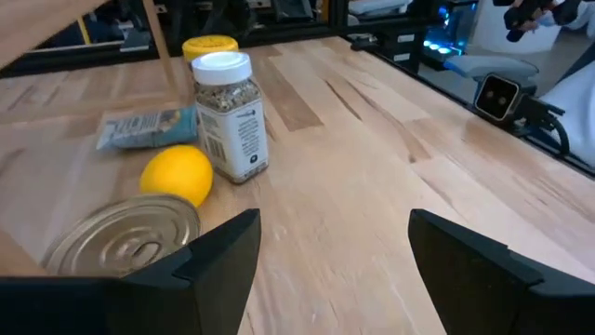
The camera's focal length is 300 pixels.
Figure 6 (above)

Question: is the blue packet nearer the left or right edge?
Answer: Left

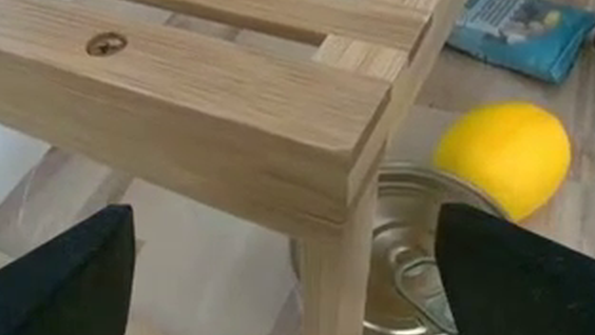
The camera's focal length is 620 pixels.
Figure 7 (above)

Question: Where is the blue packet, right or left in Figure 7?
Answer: Right

